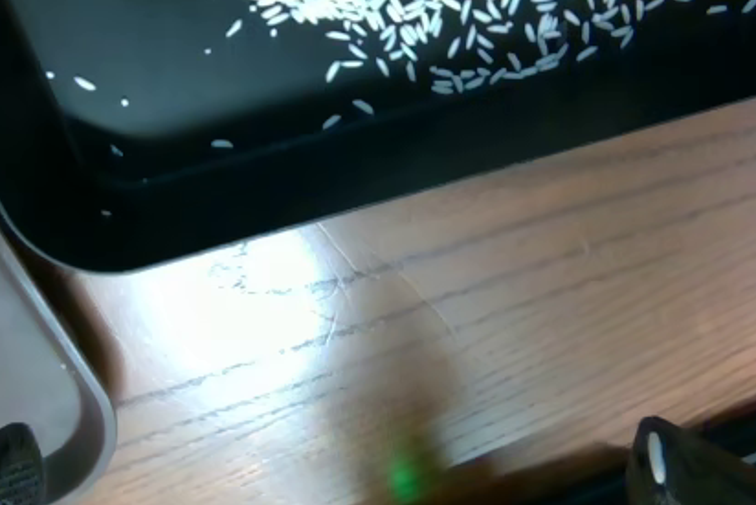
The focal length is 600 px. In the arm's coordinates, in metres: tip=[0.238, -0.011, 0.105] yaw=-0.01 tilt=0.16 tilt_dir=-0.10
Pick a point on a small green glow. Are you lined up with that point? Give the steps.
Small green glow: pixel (406, 474)
Spot straight below the gripper: (270, 209)
Gap right in the image ≈ 0.058 m
Gap up in the image ≈ -0.137 m
Image right, in the arm's axes = (cos(yaw), sin(yaw)) = (cos(-0.01), sin(-0.01)) = (1.000, -0.010)
Image up, in the arm's axes = (-sin(yaw), cos(yaw)) = (0.010, 1.000)
Move = gap right × image right + gap up × image up = 0.058 × (1.000, -0.010) + (-0.137) × (0.010, 1.000) = (0.057, -0.138) m
Target = tip + move = (0.238, -0.011) + (0.057, -0.138) = (0.295, -0.149) m
Length of the move = √(0.057² + (-0.138)²) = 0.149 m
Lined up (within 0.02 m)? 0.149 ≥ 0.02, so no
